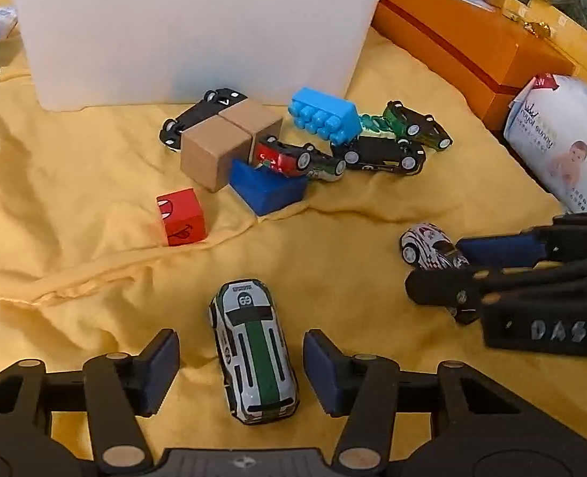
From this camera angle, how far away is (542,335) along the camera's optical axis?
118mm

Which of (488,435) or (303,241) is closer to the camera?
(488,435)

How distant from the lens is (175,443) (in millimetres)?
133

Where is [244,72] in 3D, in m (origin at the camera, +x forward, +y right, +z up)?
(0.257, -0.031, 0.114)

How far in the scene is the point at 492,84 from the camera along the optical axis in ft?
1.073

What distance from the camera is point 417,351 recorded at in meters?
0.179

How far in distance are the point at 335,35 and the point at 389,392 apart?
235 millimetres

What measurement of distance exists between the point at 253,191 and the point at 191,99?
10.5 cm

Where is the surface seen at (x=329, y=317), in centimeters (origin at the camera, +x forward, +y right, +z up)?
(18.3, 1.7, -3.6)

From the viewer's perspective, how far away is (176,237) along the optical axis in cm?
19.0

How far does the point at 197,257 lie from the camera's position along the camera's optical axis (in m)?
0.192

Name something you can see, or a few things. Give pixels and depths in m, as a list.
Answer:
- green-striped white toy car (254, 353): 0.147 m

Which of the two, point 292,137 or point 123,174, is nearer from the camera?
point 123,174

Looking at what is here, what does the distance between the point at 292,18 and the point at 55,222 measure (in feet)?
0.620

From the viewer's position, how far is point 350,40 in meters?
0.251

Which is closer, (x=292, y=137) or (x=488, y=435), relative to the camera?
(x=488, y=435)

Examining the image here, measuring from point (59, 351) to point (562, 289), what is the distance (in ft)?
0.625

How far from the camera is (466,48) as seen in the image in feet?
1.116
